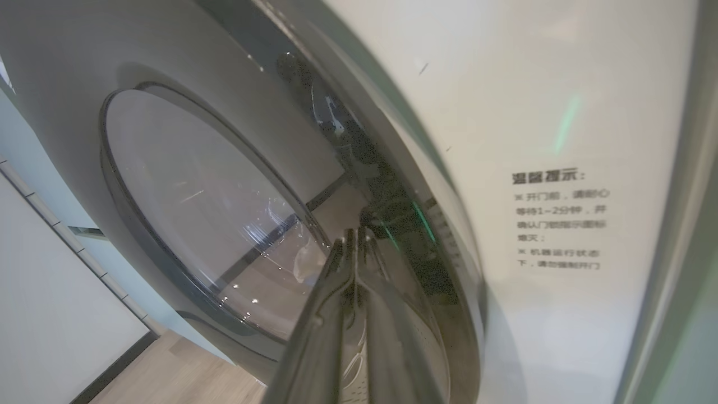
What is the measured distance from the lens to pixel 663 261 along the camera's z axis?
0.261ft

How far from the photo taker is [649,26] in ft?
0.175

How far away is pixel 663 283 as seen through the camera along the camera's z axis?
3.27 inches

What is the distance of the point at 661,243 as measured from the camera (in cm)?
7.7

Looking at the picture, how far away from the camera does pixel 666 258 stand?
0.079 m
